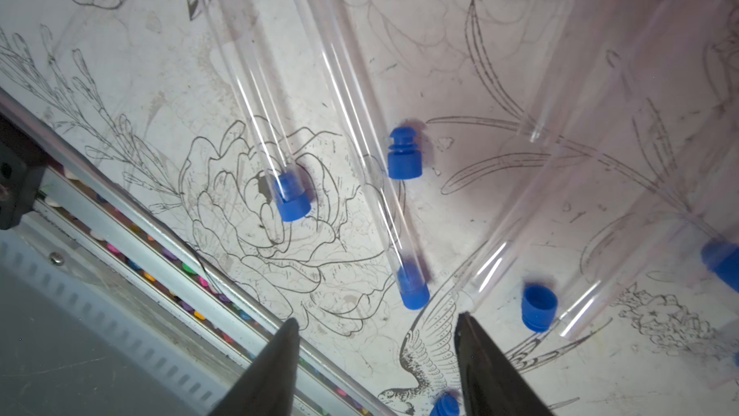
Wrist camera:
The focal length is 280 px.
How deep is the bright blue stopper seen at (292, 203) relative to the fingertips, in the gripper's pointing direction? Measure in centimetres. Leave out the unit. -> 5.3
up or down in the picture so the gripper points at the bright blue stopper seen at (292, 203) -> up
